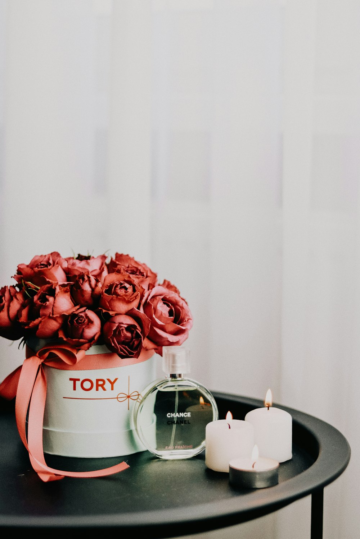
What is the true 3D distance from the red rose near x=166, y=317 to the perfume bottle near x=174, y=409? Measure in meters.
Answer: 0.080 m
Please tell me the depth of the perfume bottle near x=174, y=409 as seen from the camera. Measure in meters.
Answer: 0.723 m
Where along the depth axis is the spot at pixel x=133, y=210, counting from the camera? Measure in meters.
Answer: 0.964 m
Given the spot at pixel x=351, y=20 and the spot at pixel x=102, y=349, return the one closer to the camera.
Answer: The spot at pixel x=102, y=349
Estimate the true distance between the lit candle near x=272, y=431 and the spot at pixel x=357, y=288. Measure in meters.
Answer: 0.248 m
Depth to the lit candle near x=272, y=431, please. Measure in meters.
Answer: 0.722 m
what is distance of the red rose near x=166, y=317 to the camera
Measure in meters.
Answer: 0.738 m
Is the spot at pixel x=357, y=288 more than 1.8 m from where the picture was taken? Yes or no?
Answer: No
